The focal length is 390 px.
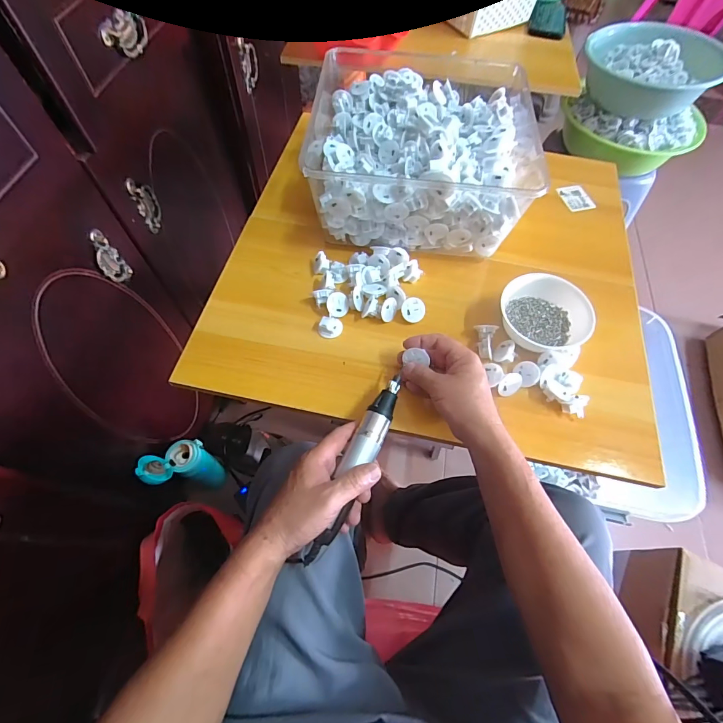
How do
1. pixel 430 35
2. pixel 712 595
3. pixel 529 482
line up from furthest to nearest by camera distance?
pixel 430 35, pixel 712 595, pixel 529 482

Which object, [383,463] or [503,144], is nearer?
[503,144]

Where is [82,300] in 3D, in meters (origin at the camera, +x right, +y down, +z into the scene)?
(-0.379, -0.083, 0.523)

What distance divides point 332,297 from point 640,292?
43.27 inches

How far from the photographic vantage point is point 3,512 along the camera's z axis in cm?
38.7

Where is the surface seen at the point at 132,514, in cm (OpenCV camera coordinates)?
(-40.7, 27.3, 68.7)

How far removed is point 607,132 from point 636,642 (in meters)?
0.982

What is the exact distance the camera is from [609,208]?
0.627 meters

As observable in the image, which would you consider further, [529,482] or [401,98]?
[401,98]

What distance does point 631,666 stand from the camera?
0.288m

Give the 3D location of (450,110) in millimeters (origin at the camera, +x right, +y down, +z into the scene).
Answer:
(136, -384, 591)

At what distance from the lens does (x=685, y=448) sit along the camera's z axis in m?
0.708

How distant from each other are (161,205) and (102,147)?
0.135 metres

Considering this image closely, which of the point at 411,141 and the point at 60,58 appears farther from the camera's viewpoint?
the point at 411,141

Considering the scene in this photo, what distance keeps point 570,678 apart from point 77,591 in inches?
25.50

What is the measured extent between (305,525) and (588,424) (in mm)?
354

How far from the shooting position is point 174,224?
64.4 centimetres

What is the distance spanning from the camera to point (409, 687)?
438mm

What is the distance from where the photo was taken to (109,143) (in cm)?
48.0

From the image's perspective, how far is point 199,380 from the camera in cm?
47.5

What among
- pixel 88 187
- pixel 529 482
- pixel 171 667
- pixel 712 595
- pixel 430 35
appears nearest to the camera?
pixel 171 667

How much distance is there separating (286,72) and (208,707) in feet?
3.511

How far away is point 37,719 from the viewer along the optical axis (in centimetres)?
48.4
